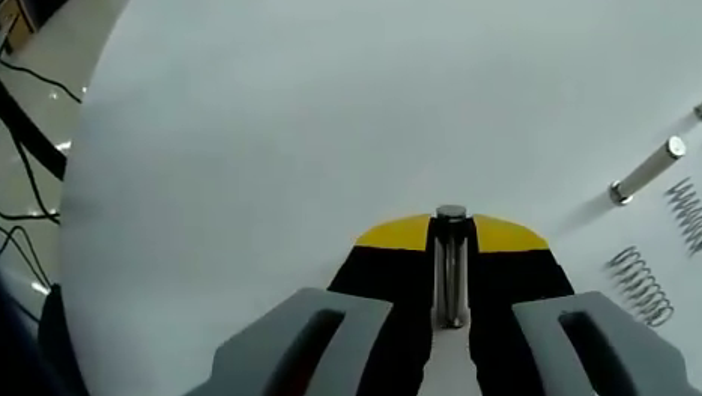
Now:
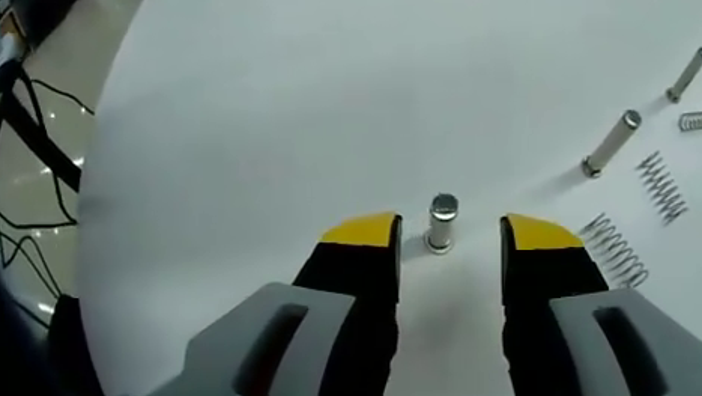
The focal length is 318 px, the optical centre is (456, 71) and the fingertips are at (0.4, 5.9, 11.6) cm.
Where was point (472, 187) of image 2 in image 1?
[484, 198]
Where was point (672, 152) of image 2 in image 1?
[701, 176]
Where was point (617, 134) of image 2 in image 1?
[655, 162]
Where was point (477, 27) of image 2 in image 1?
[496, 28]
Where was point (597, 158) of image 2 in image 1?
[628, 185]
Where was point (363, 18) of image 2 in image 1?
[370, 12]
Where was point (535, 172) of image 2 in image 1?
[560, 198]
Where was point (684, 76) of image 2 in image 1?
out of view
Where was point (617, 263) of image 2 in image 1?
[641, 299]
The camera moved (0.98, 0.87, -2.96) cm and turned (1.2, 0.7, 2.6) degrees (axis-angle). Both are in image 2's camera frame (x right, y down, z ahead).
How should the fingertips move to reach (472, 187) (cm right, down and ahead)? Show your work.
Same point in image 1: (484, 198)
Lens distortion: too large to triangulate
Depth by eye ≈ 18.5 cm
Right of the camera ≈ 1.0 cm
Down from the camera ≈ 7.1 cm
Offset = (right, down, depth) − fingertips = (1.0, 7.1, 18.5) − (0.4, 5.9, 11.6) = (0.6, 1.2, 6.9) cm
Between the fingers? no
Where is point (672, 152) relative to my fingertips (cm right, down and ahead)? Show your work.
Same point in image 1: (701, 176)
Lens distortion: too large to triangulate
Depth by eye ≈ 20.7 cm
Right of the camera ≈ 17.4 cm
Down from the camera ≈ 6.5 cm
Offset = (right, down, depth) − fingertips = (17.4, 6.5, 20.7) − (0.4, 5.9, 11.6) = (17.0, 0.6, 9.1) cm
Between the fingers? no
